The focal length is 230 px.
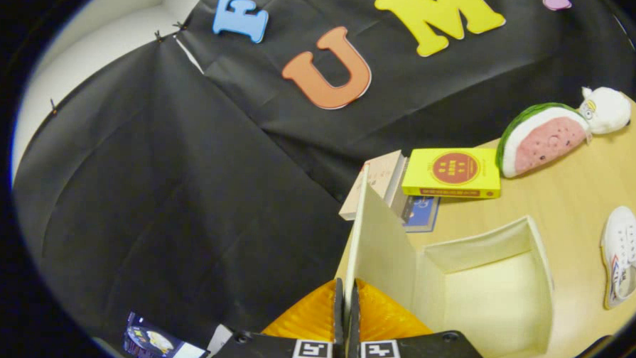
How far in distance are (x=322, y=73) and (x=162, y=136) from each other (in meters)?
0.71

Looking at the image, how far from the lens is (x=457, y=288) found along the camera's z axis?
33.4 centimetres

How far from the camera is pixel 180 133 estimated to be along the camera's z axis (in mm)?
808

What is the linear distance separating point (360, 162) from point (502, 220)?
0.68m

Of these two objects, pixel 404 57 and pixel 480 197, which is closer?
pixel 480 197

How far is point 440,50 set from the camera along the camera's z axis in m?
0.57

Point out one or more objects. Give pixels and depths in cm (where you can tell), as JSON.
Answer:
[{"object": "yellow book", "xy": [454, 172], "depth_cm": 53.5}, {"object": "wooden table", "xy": [575, 201]}, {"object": "white plush", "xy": [607, 110]}, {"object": "watermelon-slice plush", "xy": [543, 140], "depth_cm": 33.9}, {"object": "cream storage box", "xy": [497, 286], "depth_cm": 27.4}]

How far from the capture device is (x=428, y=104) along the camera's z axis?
71.9cm

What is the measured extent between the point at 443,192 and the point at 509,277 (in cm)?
31.7

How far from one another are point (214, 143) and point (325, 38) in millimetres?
650

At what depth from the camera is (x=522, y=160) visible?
1.299ft

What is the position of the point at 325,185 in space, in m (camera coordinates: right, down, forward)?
(0.038, 0.039, 1.157)

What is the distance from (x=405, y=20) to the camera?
0.55 m

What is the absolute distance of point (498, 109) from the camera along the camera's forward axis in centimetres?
59.3

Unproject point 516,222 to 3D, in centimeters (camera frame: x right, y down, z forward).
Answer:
(28.6, 7.6, 23.4)

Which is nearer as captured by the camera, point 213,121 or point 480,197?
point 480,197

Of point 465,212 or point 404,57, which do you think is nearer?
point 465,212

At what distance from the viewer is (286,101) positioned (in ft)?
3.13
